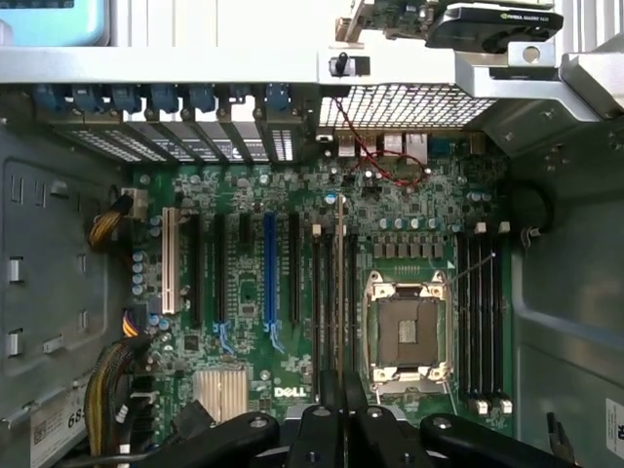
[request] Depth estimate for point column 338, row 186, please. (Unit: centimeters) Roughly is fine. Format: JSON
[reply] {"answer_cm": 33}
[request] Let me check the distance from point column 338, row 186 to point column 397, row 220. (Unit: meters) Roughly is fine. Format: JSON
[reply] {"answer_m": 0.06}
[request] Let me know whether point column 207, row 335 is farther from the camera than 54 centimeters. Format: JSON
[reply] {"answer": false}
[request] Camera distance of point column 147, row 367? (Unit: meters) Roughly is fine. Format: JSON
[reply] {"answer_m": 0.31}
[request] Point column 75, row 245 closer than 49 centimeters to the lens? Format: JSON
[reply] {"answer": true}
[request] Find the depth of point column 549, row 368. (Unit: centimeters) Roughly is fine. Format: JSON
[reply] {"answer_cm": 28}
